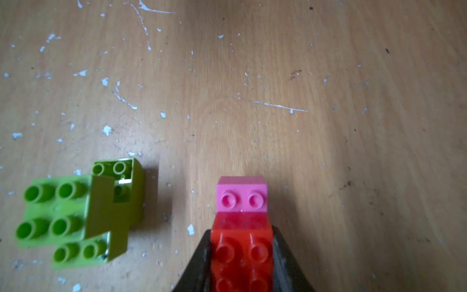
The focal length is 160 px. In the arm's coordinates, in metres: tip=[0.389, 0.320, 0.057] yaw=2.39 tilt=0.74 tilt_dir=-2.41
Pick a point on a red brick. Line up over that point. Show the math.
Red brick: pixel (241, 254)
Spot straight below the gripper: (236, 237)
Offset right in the picture ≈ 0.001 m
Offset up in the picture ≈ -0.004 m
Picture right, in the arm's axes = (cos(yaw), sin(yaw)) = (cos(2.39), sin(2.39)) = (-0.731, 0.683)
Picture up, in the arm's axes = (-sin(yaw), cos(yaw)) = (-0.683, -0.731)
Move = offset right * picture right + offset up * picture up = 0.001 * (-0.731, 0.683) + (-0.004) * (-0.683, -0.731) = (0.002, 0.004) m
New position = tip + move = (0.389, 0.320) + (0.002, 0.004) = (0.391, 0.324) m
Distance to move = sqrt(0.002^2 + 0.004^2) = 0.004 m
Lined up to begin with (within 0.02 m)? 0.004 < 0.02, so yes
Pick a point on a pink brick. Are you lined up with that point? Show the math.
Pink brick: pixel (242, 195)
Spot straight below the gripper: (236, 237)
Offset right in the picture ≈ 0.003 m
Offset up in the picture ≈ 0.022 m
Picture right, in the arm's axes = (cos(yaw), sin(yaw)) = (cos(2.39), sin(2.39)) = (-0.731, 0.683)
Picture up, in the arm's axes = (-sin(yaw), cos(yaw)) = (-0.683, -0.731)
Move = offset right * picture right + offset up * picture up = 0.003 * (-0.731, 0.683) + 0.022 * (-0.683, -0.731) = (-0.017, -0.014) m
New position = tip + move = (0.389, 0.320) + (-0.017, -0.014) = (0.372, 0.306) m
Distance to move = sqrt((-0.017)^2 + (-0.014)^2) = 0.022 m
Lined up (within 0.02 m)? 0.022 >= 0.02, so no
